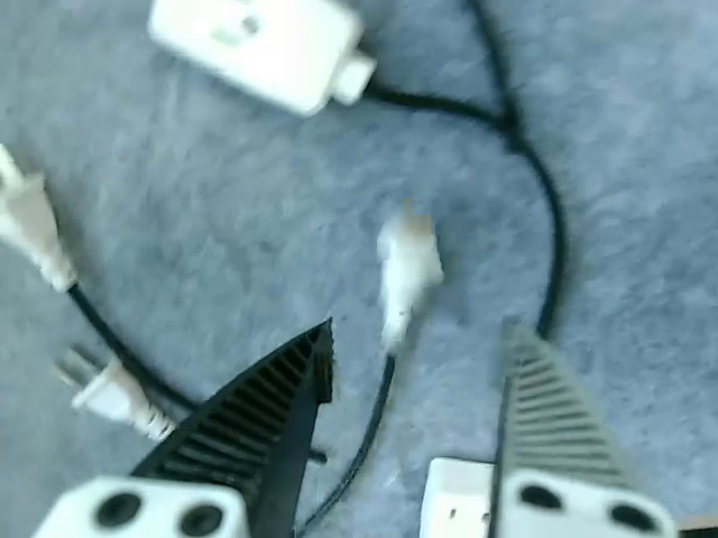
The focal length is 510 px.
The Euclidean distance from the white two-prong plug at (x=406, y=270) to the white outlet socket at (x=259, y=38) measures 0.087 m.
Between the white two-prong plug at (x=406, y=270) and the spot at (x=355, y=482), the one that comes first in depth is the white two-prong plug at (x=406, y=270).
The white outlet socket at (x=259, y=38) sits 0.150 m from the camera.
The distance from the camera to the spot at (x=468, y=246) is 0.174 m.
